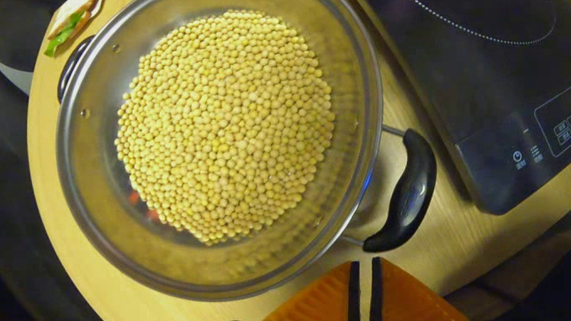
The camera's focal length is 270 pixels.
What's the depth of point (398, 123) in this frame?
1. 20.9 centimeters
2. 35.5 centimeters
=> 1. 20.9 centimeters
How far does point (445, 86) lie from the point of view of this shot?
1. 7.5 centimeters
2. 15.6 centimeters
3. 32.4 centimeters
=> 2. 15.6 centimeters
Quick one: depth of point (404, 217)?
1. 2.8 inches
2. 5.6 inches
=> 2. 5.6 inches
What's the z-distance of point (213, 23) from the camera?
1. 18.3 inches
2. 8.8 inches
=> 2. 8.8 inches
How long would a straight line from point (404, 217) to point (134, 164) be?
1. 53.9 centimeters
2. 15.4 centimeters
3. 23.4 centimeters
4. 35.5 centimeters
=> 3. 23.4 centimeters
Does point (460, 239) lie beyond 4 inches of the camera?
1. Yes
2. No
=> 1. Yes
